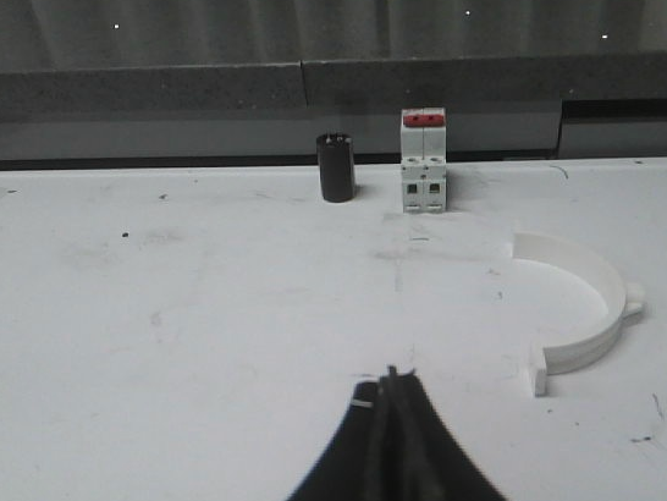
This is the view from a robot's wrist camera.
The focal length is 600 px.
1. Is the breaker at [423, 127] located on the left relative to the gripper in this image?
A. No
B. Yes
A
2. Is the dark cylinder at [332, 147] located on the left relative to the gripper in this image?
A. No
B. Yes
B
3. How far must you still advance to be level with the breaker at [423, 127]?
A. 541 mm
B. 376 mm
B
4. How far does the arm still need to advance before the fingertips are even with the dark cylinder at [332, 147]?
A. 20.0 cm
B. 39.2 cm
B
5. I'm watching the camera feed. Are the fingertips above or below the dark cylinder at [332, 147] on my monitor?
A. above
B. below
B
